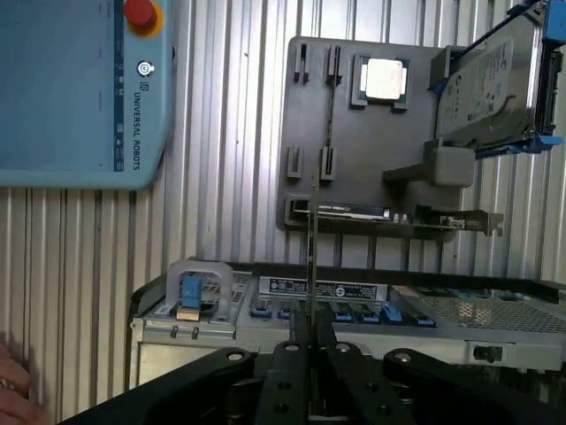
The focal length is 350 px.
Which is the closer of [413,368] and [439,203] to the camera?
[413,368]

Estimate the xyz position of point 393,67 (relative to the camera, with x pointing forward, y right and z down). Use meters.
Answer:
(0.374, 0.121, -0.161)

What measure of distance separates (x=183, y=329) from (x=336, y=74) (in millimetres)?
289

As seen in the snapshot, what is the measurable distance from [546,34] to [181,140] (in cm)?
33.9

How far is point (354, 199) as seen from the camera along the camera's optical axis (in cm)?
39.3

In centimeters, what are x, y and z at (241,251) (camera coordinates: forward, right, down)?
(40.2, -4.7, 4.0)

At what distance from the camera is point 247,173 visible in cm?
39.9

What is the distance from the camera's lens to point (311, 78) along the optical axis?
38.6 cm

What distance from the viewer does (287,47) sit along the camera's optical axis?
392 mm

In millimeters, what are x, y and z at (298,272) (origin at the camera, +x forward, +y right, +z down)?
(389, 18, 62)

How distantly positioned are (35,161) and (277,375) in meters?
0.39

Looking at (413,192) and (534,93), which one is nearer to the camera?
(534,93)

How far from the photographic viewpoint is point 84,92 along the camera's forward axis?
35.9cm

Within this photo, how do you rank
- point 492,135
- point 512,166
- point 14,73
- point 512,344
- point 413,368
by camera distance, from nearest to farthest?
point 413,368 < point 512,344 < point 492,135 < point 14,73 < point 512,166

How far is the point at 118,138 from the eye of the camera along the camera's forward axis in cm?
36.1

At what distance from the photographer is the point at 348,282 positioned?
0.39 meters

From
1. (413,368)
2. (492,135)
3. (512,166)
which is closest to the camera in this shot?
(413,368)

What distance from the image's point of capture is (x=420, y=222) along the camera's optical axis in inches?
12.74

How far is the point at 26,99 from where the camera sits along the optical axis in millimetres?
360

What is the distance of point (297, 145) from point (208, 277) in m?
0.19

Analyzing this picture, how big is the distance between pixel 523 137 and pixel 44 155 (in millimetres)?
440

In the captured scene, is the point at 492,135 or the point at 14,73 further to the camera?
the point at 14,73

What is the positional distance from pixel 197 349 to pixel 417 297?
0.717 ft
